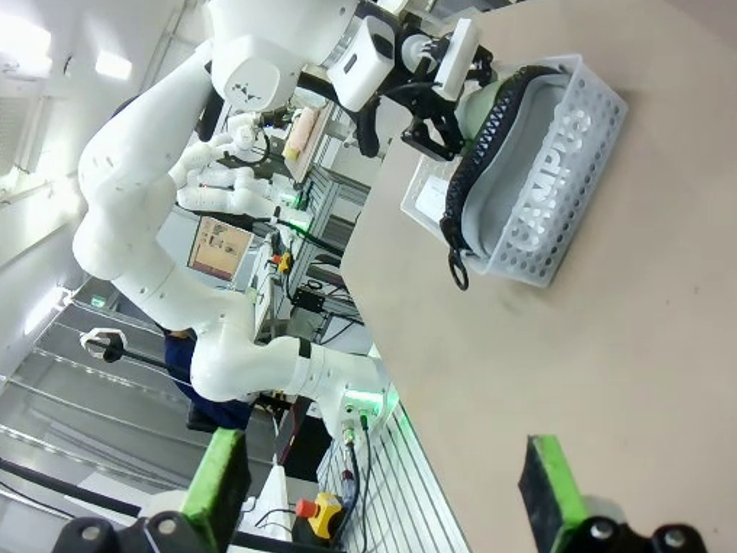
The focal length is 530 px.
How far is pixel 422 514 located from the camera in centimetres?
73.2

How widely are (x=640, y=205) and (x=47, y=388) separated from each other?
158.59 inches

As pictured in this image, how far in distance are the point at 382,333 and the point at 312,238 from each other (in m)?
1.577

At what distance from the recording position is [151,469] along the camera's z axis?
331.0 centimetres

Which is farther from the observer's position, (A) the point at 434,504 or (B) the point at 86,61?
(B) the point at 86,61

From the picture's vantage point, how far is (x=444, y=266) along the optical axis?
2.213 feet

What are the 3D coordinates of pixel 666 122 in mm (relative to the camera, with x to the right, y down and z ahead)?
(244, -126, 369)

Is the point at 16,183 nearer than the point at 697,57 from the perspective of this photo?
No

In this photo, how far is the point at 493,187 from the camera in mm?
464

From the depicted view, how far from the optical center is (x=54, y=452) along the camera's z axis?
2952mm

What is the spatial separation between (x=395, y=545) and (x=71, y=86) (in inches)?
139.61

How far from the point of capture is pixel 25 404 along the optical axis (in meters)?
3.107

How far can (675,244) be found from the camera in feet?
1.092

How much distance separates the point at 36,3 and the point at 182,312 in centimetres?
250.6

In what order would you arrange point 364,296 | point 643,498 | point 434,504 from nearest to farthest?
point 643,498, point 434,504, point 364,296

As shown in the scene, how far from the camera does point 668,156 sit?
1.182 ft

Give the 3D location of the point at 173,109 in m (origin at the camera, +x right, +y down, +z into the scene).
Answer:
(-0.220, -0.190, 0.545)

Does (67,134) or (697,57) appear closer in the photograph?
(697,57)

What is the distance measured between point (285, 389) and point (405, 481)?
1.012 feet

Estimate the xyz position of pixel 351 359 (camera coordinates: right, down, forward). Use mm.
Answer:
(-33, 166, 1041)

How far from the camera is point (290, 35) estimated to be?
17.99 inches

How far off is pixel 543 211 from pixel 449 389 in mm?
230

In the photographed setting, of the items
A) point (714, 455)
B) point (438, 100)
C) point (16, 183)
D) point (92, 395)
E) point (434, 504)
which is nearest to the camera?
point (714, 455)
